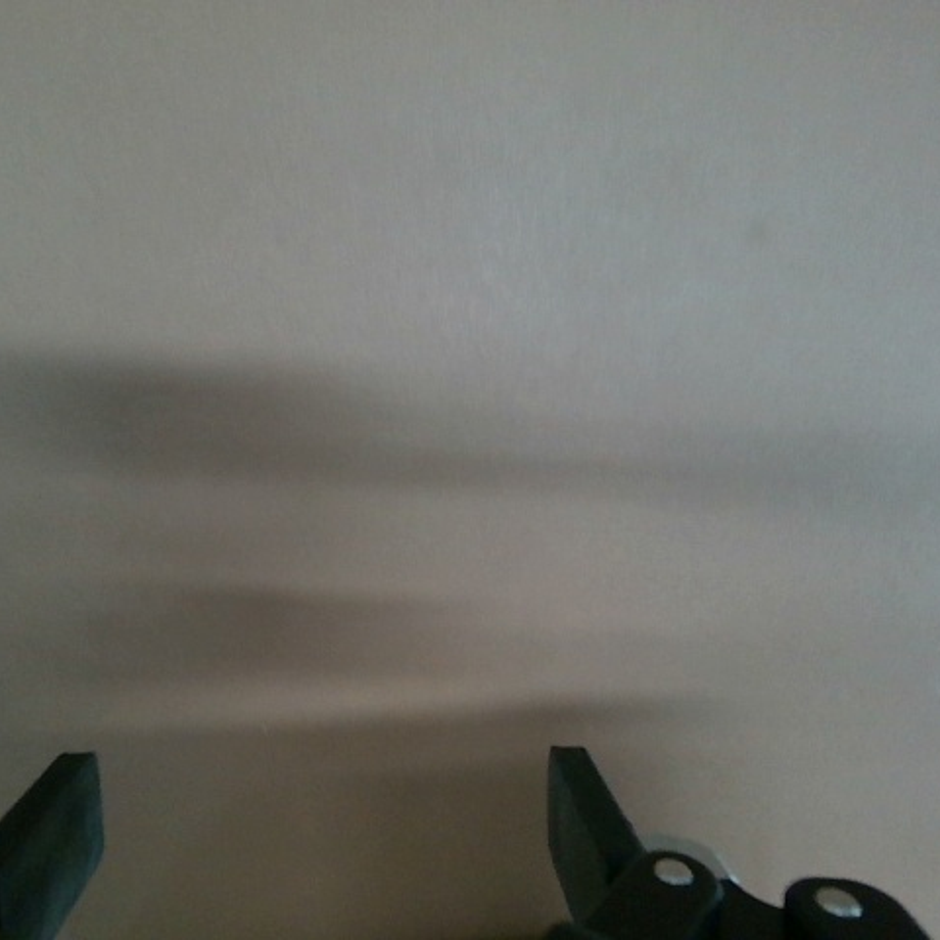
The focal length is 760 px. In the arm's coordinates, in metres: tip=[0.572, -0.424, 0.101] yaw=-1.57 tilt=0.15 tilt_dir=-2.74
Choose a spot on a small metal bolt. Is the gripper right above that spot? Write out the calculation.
Small metal bolt: pixel (837, 901)
Spot straight below the gripper: (328, 586)
Gap right in the picture ≈ 0.065 m
Gap up in the picture ≈ 0.023 m, after correcting for the viewing angle (in raw pixels, the point is below the landing spot)
Picture right, in the arm's axes = (cos(yaw), sin(yaw)) = (cos(-1.57), sin(-1.57)) = (0.001, -1.000)
Picture up, in the arm's axes = (-sin(yaw), cos(yaw)) = (1.000, 0.001)
Move = gap right × picture right + gap up × picture up = 0.065 × (0.001, -1.000) + 0.023 × (1.000, 0.001) = (0.023, -0.065) m
New position = tip + move = (0.572, -0.424) + (0.023, -0.065) = (0.595, -0.489) m
Distance to move = √(0.023² + (-0.065)²) = 0.069 m
Lined up (within 0.02 m)? 0.069 ≥ 0.02, so no
